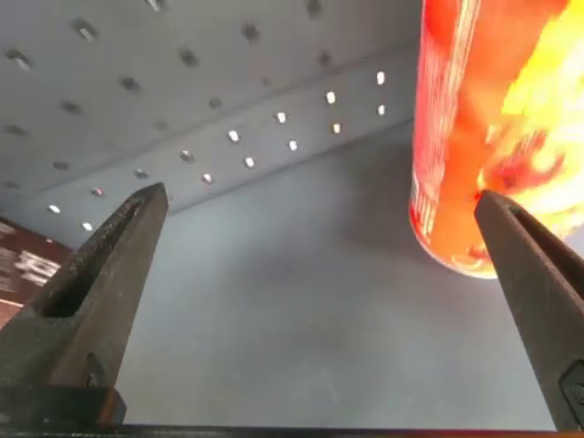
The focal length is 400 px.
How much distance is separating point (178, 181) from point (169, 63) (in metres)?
0.070

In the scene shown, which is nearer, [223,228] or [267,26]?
[267,26]

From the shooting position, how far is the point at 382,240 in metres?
0.186

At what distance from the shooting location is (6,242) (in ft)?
0.633

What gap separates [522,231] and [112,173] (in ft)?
0.571

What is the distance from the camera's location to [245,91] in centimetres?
17.5

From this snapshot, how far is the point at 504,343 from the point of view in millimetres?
159

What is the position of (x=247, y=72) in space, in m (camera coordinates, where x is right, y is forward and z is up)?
(-0.018, 0.167, 0.061)

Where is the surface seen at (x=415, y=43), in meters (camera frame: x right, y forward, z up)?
(0.054, 0.177, 0.077)

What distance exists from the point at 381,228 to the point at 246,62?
9.5 cm

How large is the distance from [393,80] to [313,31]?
0.177 feet

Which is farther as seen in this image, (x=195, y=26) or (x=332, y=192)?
(x=332, y=192)

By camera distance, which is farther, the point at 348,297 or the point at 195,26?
the point at 348,297

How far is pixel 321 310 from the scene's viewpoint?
17.8 cm

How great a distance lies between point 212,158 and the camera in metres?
0.203

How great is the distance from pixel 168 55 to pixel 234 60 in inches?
1.00

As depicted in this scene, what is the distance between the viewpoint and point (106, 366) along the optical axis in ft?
0.283

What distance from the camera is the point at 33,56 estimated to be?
13.6 centimetres

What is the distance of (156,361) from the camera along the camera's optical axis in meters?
0.185

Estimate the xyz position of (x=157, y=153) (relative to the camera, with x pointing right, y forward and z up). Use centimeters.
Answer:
(-6.4, 19.2, 3.1)

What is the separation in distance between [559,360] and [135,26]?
0.512 ft
